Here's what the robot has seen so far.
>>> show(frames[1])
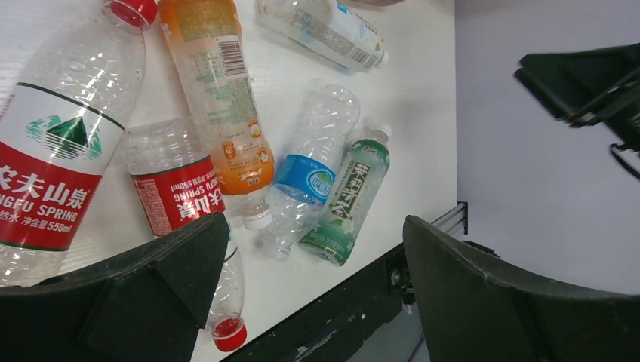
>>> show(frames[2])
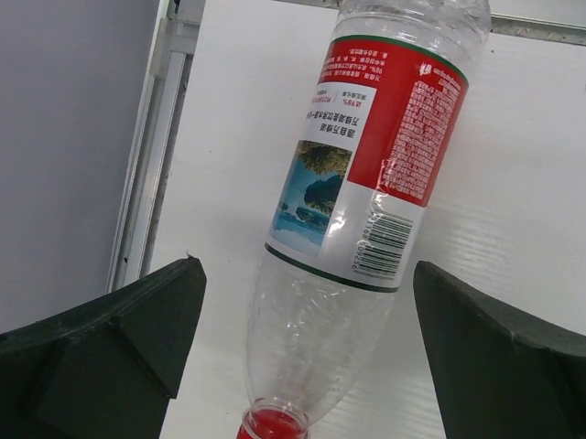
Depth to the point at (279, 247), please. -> 162 millimetres.
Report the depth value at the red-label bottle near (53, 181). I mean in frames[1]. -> 195 millimetres.
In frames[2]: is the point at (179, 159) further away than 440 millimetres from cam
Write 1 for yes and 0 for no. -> 0
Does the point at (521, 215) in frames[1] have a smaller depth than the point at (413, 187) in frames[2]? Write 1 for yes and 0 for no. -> 0
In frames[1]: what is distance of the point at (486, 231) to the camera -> 887 millimetres.
